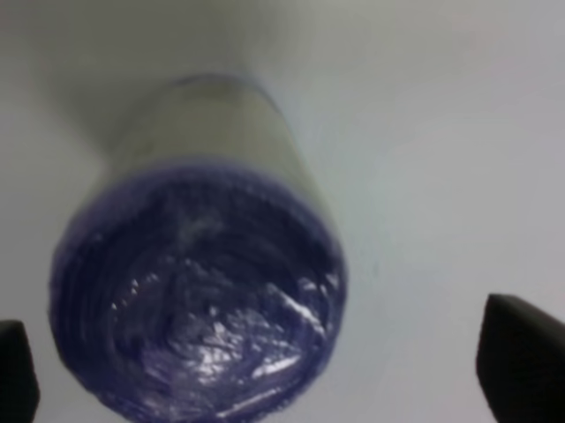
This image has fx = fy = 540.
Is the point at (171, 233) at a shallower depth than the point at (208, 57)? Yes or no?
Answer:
yes
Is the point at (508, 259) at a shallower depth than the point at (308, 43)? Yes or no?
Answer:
no
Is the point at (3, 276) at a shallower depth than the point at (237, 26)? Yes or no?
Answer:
no
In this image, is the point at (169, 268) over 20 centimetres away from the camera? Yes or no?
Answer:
no
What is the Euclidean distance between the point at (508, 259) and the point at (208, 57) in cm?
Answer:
16.2 centimetres
